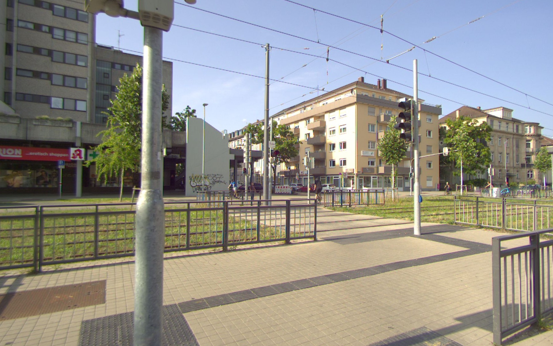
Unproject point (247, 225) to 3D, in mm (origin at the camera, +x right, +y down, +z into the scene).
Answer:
(-923, 1607, 9699)

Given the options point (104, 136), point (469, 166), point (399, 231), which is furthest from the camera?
point (469, 166)

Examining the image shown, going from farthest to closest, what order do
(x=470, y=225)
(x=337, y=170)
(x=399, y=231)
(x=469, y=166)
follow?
(x=469, y=166), (x=337, y=170), (x=470, y=225), (x=399, y=231)

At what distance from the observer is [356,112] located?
4899 centimetres

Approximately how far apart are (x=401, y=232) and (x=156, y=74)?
763 centimetres

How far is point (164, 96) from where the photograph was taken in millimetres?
14060

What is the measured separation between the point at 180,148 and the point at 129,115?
2629cm

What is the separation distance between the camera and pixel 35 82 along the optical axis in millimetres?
36890

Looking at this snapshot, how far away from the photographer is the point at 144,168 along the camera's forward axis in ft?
5.99

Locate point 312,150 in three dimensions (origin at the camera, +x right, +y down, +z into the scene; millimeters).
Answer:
(7146, -4338, 59043)

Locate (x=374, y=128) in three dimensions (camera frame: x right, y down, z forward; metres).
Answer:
(16.53, -7.17, 50.87)

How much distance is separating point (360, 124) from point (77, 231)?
46040 millimetres

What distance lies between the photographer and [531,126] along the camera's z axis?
76.3 meters

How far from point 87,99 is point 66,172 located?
10985 millimetres

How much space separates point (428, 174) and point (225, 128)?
40.1 metres

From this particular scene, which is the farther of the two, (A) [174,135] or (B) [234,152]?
(B) [234,152]

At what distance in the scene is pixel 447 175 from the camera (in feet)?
206

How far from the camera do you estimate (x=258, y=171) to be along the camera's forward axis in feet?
263

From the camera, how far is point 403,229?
8482 millimetres

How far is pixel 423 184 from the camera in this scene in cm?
5484

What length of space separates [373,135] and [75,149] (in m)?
41.7

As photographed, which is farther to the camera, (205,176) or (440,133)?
(440,133)

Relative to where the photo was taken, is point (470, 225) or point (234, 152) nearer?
point (470, 225)
